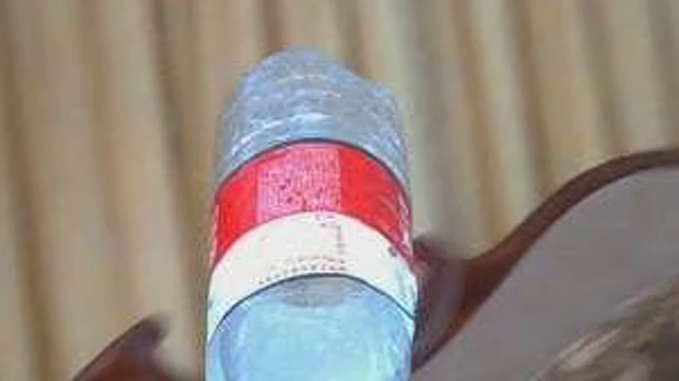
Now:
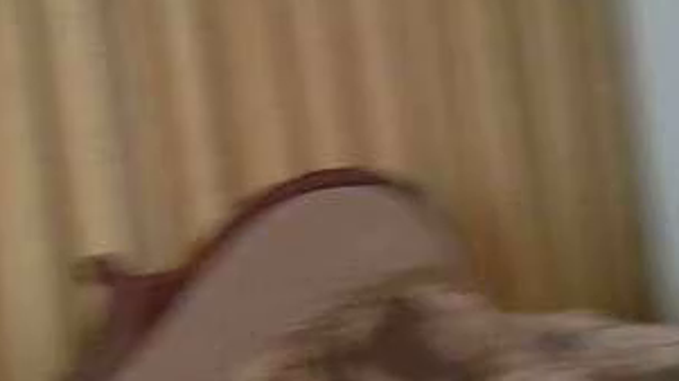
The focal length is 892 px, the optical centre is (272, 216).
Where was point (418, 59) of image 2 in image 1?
out of view
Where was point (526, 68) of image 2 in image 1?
out of view
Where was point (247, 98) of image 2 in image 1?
[557, 78]
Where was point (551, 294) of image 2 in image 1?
out of view
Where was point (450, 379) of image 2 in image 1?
out of view
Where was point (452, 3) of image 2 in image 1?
out of view
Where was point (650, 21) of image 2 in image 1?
out of view
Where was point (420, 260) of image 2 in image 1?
out of view
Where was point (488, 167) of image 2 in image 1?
out of view
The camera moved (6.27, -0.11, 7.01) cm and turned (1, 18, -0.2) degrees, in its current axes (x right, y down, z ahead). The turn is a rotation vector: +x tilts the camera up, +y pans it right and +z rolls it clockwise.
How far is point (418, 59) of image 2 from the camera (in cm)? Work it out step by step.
Match in image 1: out of view, so can't triangulate
Estimated depth ≈ 262.1 cm
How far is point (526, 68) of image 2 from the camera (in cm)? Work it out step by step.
Match in image 1: out of view, so can't triangulate
Estimated depth ≈ 277.5 cm
